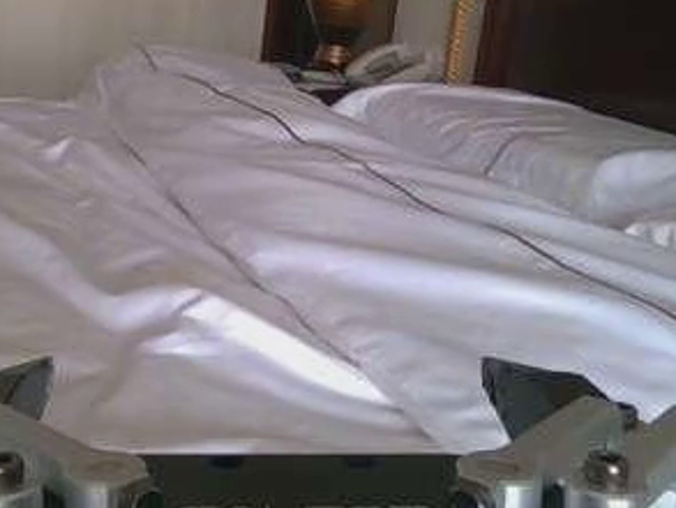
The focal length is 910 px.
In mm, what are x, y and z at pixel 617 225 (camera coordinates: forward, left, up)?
(1261, -369, 42)

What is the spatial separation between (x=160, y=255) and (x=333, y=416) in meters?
0.33

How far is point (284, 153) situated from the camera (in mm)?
1009

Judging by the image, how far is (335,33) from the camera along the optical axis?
8.426 ft

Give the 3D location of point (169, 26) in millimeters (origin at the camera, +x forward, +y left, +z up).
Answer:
(3655, 700, 947)

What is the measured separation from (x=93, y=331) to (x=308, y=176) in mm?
289

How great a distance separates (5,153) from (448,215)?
68.0 cm

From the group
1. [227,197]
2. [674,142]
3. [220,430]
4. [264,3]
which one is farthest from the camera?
[264,3]

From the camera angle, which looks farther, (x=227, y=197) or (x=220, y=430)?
(x=227, y=197)

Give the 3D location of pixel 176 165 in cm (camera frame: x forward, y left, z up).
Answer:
(111.6, 20.3, 11.2)

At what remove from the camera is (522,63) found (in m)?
2.13

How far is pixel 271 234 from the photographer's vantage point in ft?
2.86

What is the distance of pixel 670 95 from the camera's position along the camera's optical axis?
172.2 centimetres

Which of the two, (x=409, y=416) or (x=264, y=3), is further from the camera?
(x=264, y=3)

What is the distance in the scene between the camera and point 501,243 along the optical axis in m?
0.76

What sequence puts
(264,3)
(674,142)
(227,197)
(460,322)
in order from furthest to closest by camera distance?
(264,3)
(674,142)
(227,197)
(460,322)

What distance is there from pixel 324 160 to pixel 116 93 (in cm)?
74.1

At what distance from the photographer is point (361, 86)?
219.0 centimetres

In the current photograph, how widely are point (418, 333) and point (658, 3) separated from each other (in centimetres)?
129.0

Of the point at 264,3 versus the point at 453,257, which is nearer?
the point at 453,257

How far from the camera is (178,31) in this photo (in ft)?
12.08

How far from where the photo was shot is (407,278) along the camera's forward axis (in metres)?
0.74

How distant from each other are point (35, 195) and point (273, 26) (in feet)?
9.25
